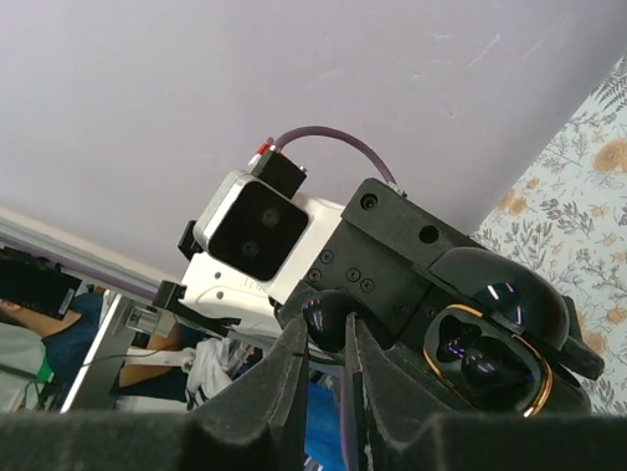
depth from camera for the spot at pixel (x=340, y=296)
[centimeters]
14.5 cm.
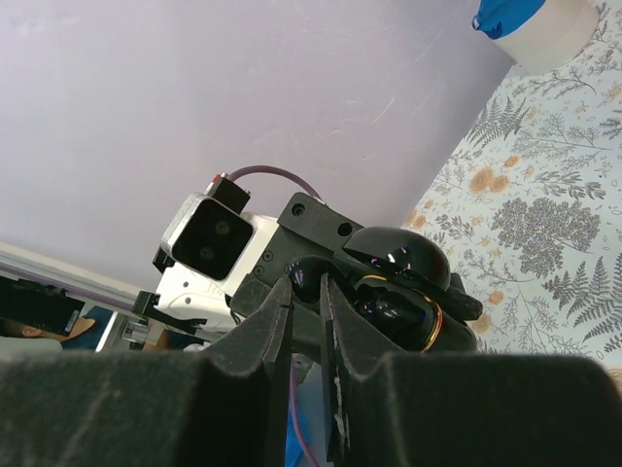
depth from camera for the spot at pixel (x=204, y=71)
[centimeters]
64.0 cm.
